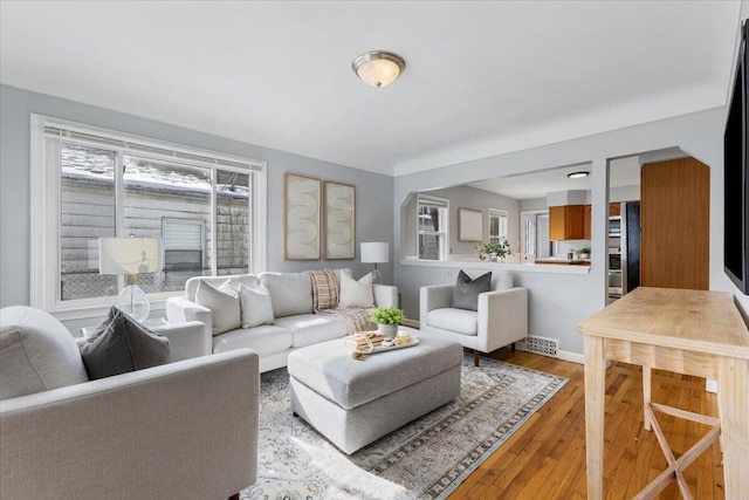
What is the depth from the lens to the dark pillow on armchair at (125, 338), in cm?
131.0
